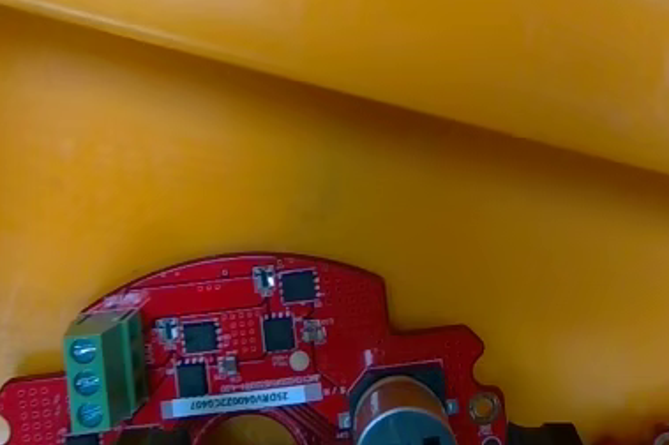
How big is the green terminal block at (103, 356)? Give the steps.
True size ~ 1.9 cm
Endpoints: (99, 312), (112, 429)
Size in the image = sqrt((112 - 99)**2 + (429 - 312)**2) = 118 px
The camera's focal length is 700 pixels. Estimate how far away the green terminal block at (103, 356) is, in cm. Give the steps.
Distance from the camera = focal length * true size / size in the image = 700 * 1.9 / 118 = 11.3 cm
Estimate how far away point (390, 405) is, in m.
0.110
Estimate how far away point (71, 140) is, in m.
0.118
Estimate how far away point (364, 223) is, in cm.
12.2
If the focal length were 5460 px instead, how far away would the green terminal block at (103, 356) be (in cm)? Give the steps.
Distance from the camera = focal length * true size / size in the image = 5460 * 1.9 / 118 = 87.9 cm
